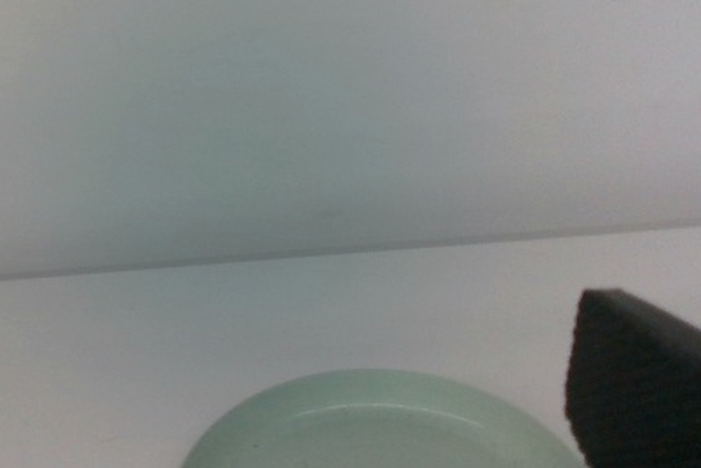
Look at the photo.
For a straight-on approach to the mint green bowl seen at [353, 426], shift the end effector 2.4 inches right and 8.0 inches down.
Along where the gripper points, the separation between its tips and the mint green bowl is 9.0 inches.
